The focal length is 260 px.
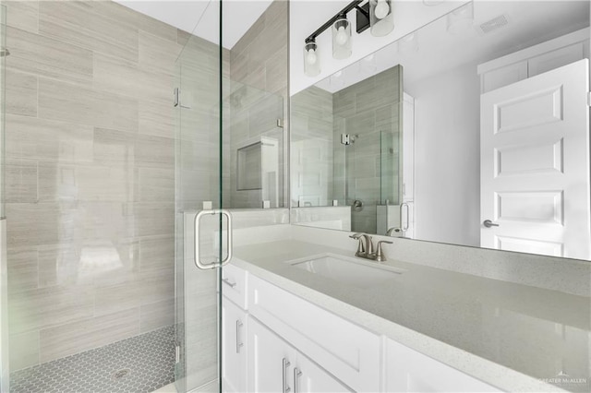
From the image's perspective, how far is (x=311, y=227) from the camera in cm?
172

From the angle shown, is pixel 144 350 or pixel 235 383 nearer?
pixel 235 383

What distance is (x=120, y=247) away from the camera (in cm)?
201

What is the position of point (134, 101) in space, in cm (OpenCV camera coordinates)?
(-129, -76, 207)

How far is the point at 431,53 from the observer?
1165mm

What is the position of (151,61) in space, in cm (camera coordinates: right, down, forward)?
(-119, -112, 214)

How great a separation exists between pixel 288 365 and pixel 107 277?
1.73m

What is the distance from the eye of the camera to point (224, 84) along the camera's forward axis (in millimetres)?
2414

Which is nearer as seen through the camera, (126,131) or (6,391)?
(6,391)

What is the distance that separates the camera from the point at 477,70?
1020 millimetres

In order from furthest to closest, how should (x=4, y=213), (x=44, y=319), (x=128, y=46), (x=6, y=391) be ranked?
(x=128, y=46) → (x=44, y=319) → (x=4, y=213) → (x=6, y=391)

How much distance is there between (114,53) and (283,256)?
6.70ft

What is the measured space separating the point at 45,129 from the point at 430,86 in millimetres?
2354

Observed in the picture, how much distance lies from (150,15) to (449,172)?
2.48 meters

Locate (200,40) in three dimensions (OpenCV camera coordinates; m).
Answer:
(-0.46, -0.76, 1.26)

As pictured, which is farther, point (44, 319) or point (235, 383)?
point (44, 319)

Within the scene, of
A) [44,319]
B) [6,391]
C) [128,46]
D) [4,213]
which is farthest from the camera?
[128,46]

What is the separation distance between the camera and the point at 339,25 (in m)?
1.50

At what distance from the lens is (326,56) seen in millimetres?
1724

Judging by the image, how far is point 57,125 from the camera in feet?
5.82

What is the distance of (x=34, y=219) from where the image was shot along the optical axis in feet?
5.57

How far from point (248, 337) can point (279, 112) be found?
5.21ft

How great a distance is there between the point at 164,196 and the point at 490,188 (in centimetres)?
221
